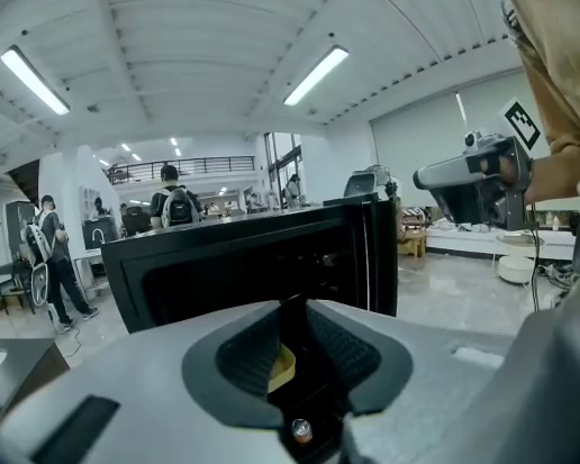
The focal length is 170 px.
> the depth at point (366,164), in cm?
324.7 cm, roughly.
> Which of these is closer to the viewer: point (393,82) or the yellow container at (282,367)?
Looks like the yellow container at (282,367).
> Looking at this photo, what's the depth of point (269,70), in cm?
Estimated at 173.4 cm.
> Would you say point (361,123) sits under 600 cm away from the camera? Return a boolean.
True
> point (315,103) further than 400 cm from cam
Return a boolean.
False
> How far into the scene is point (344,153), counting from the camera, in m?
Approximately 3.622 m.
